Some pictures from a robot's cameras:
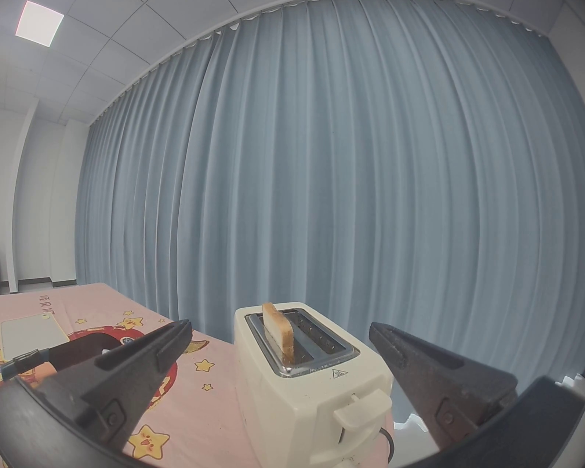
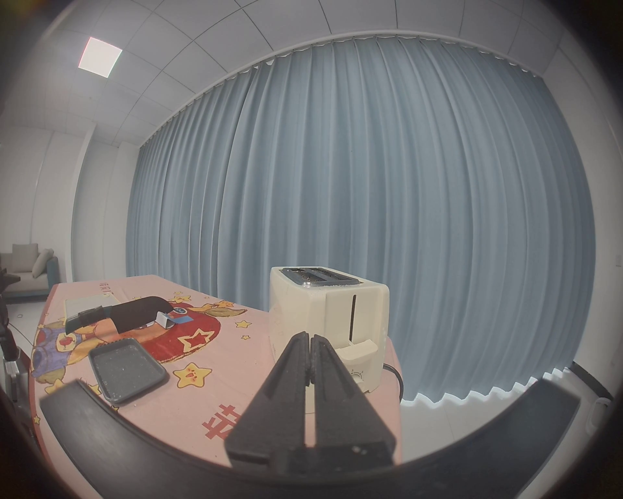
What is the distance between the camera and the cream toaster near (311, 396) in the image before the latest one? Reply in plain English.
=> Approximately 12.1cm.
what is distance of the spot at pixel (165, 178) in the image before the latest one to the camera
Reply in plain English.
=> That's 114.3cm.
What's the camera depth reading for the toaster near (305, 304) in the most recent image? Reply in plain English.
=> The camera is 16.6cm from the toaster near (305, 304) in the most recent image.
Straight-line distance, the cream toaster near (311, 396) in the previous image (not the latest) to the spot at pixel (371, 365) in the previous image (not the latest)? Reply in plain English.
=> Straight line: 6.9cm.
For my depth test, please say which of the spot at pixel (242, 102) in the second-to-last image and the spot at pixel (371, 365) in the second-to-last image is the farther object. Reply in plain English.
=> The spot at pixel (242, 102) in the second-to-last image, I'd say.
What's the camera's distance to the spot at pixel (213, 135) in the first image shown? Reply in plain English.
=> 100.7cm.
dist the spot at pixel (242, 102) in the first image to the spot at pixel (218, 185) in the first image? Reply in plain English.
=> Just about 50.9cm.
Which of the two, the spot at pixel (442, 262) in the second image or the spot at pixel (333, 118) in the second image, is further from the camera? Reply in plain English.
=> The spot at pixel (333, 118) in the second image is farther.
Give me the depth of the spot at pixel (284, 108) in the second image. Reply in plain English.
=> Around 100.0cm.
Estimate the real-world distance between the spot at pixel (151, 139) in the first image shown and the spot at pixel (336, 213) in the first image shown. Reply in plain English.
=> It's about 161.6cm.
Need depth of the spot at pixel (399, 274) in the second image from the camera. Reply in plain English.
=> About 78.3cm from the camera.
